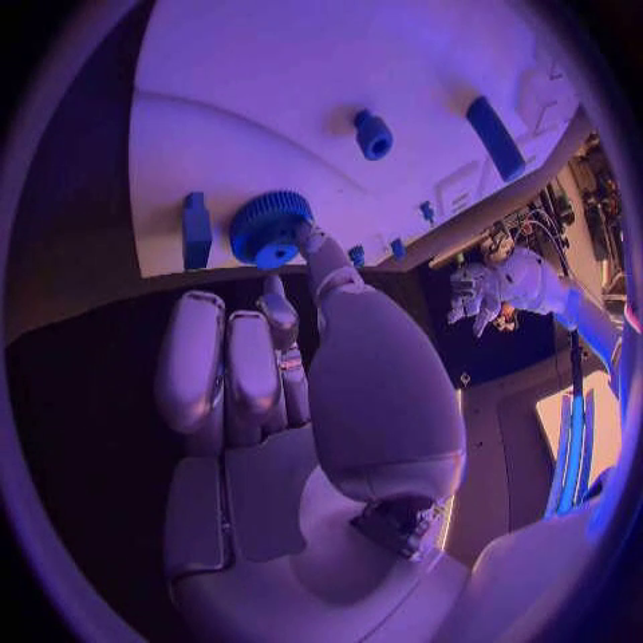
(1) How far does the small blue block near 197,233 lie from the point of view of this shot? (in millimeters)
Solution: around 67 mm
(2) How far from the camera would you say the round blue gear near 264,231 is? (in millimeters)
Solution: around 103 mm
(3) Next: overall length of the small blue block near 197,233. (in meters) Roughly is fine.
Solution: around 0.03 m
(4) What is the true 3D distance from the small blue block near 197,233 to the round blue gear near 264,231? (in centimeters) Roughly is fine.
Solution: around 4 cm
